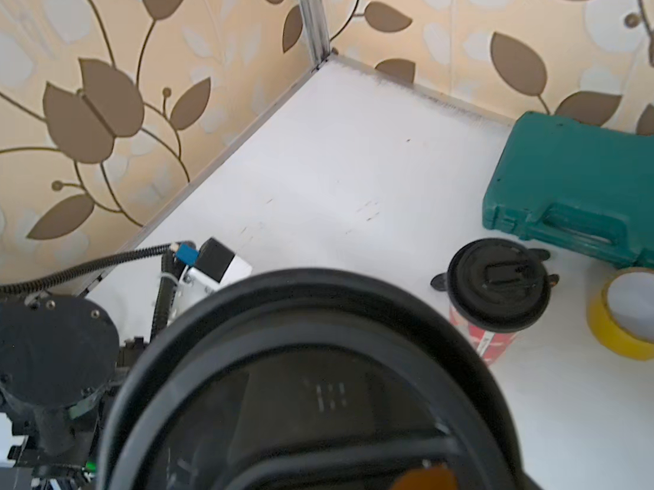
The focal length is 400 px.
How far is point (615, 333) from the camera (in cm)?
44.7
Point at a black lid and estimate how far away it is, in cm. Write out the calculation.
Position in the image: (496, 275)
Opposite edges: (477, 326), (518, 244)
Size in pixels = sqrt((518 - 477)^2 + (326 - 244)^2) = 92 px
True size ≈ 7.9 cm
Distance = focal length * true size / size in pixels = 400 * 7.9 / 92 = 34.3 cm
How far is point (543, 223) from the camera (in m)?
0.53
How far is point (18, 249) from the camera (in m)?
0.65
